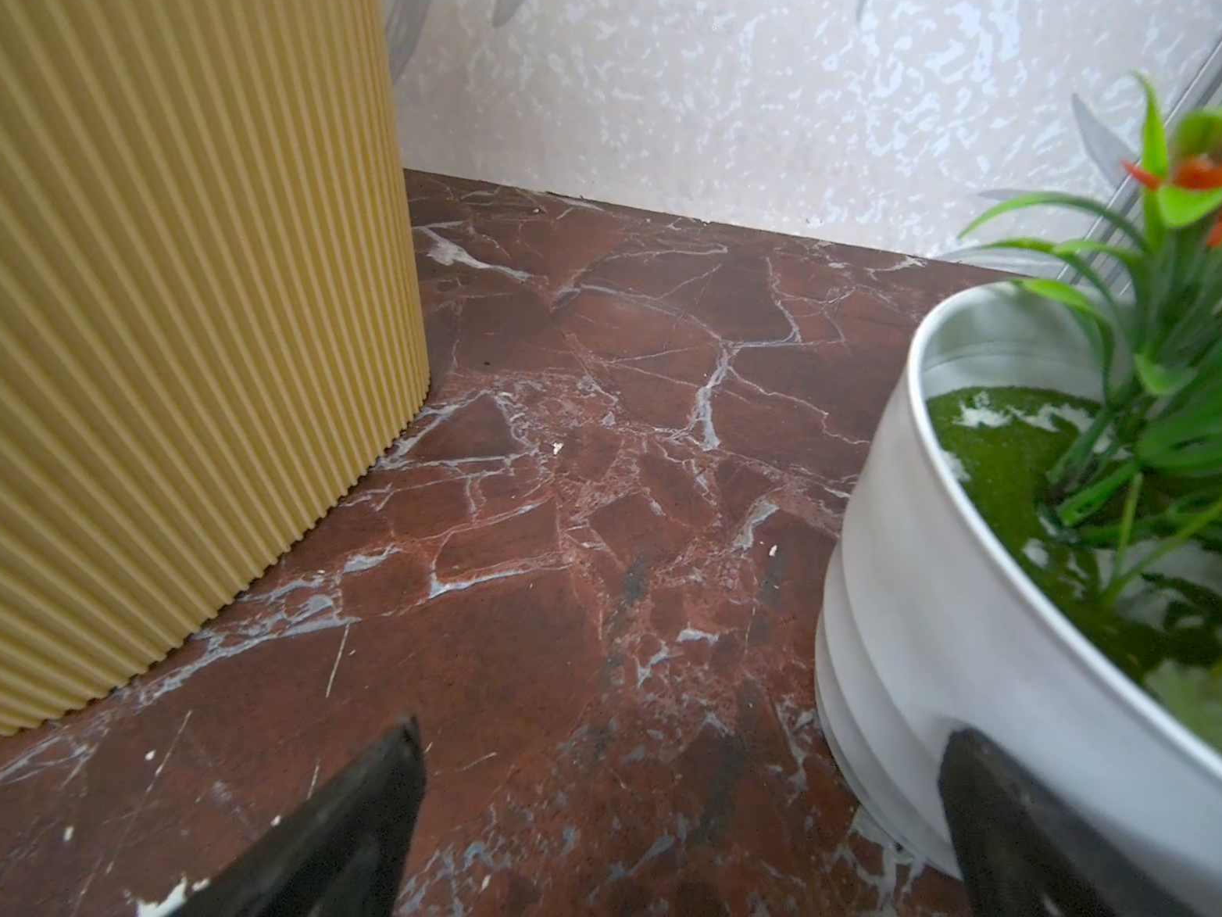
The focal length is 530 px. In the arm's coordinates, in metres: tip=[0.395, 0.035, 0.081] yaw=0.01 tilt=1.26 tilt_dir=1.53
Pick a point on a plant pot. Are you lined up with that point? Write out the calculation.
Plant pot: at (902, 597)
Going straight down, the gripper lands at: (632, 847)
Offset right in the image ≈ 0.044 m
Offset up in the image ≈ 0.022 m
Image right, in the arm's axes = (cos(yaw), sin(yaw)) = (cos(0.01), sin(0.01)) = (1.000, 0.010)
Image up, in the arm's axes = (-sin(yaw), cos(yaw)) = (-0.010, 1.000)
Move = offset right × image right + offset up × image up = 0.044 × (1.000, 0.010) + 0.022 × (-0.010, 1.000) = (0.044, 0.022) m
New position = tip + move = (0.395, 0.035) + (0.044, 0.022) = (0.439, 0.057) m
Length of the move = √(0.044² + 0.022²) = 0.049 m
Lined up (within 0.02 m)? 0.049 ≥ 0.02, so no
